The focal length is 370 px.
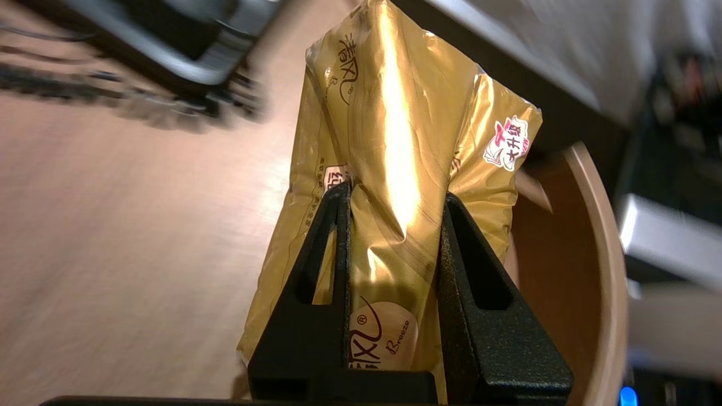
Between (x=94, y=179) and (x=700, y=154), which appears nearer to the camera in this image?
(x=94, y=179)

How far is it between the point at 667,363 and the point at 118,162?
1.520 feet

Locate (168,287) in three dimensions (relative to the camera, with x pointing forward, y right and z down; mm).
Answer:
(260, -138, 59)

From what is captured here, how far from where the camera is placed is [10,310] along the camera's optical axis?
0.237 metres

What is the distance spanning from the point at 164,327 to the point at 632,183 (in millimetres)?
439

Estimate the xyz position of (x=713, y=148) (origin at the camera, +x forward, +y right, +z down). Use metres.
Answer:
(0.380, 0.370, -0.059)

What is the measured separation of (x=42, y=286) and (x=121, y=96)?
0.485 ft

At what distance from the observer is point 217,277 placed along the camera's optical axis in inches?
10.55

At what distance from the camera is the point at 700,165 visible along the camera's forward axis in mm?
375

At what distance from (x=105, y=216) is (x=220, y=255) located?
3.44 inches

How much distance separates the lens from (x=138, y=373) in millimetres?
240

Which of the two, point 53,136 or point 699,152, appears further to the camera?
point 699,152

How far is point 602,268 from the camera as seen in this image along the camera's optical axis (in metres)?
0.266

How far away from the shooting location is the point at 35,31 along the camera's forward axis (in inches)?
10.60

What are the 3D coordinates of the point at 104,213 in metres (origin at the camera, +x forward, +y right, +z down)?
(0.266, -0.188, 0.007)

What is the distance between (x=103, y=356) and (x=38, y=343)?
40 millimetres

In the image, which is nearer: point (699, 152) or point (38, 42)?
point (38, 42)

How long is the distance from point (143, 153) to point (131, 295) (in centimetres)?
10.6

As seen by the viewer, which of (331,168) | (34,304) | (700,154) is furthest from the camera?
(700,154)

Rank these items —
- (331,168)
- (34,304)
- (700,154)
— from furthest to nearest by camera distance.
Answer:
(700,154) → (34,304) → (331,168)

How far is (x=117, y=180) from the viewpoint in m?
0.272

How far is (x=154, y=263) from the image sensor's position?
264 mm

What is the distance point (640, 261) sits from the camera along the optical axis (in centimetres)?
34.4
